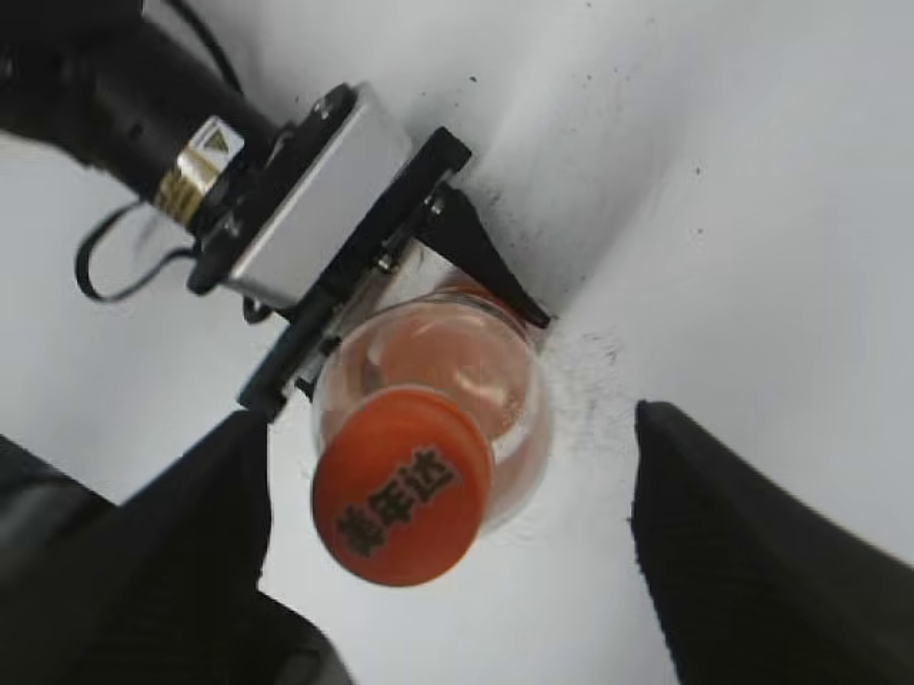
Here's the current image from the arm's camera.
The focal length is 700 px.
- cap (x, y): (400, 488)
